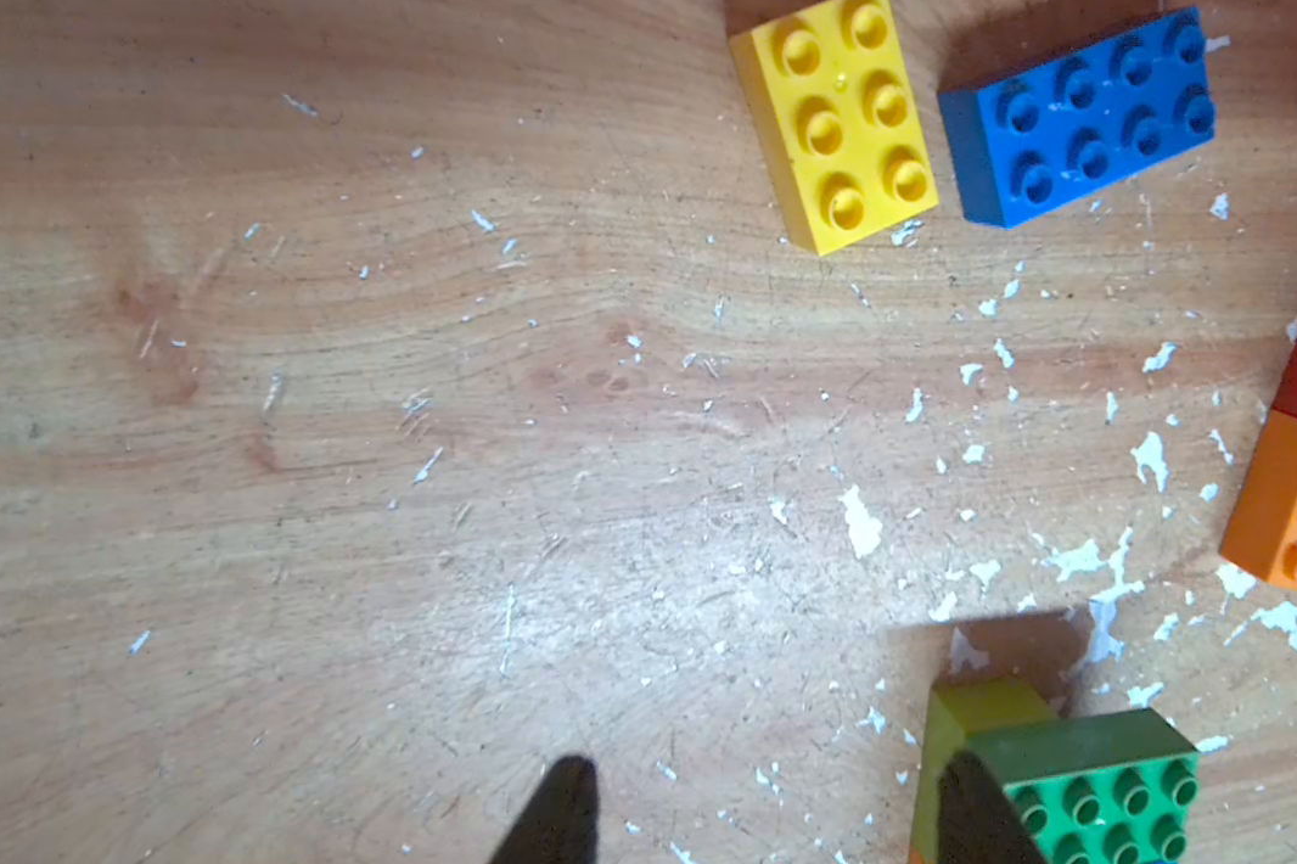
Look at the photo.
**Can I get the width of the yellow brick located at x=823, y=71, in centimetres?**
My estimate is 3.5 centimetres.

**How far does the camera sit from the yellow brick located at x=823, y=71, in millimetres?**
Approximately 174 millimetres.

